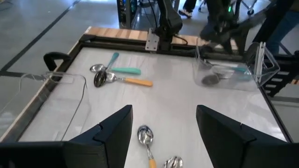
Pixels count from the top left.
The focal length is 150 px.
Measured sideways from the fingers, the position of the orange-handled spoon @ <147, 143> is 0.8 inches left.
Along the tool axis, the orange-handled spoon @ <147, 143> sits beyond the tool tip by 9.0 inches.
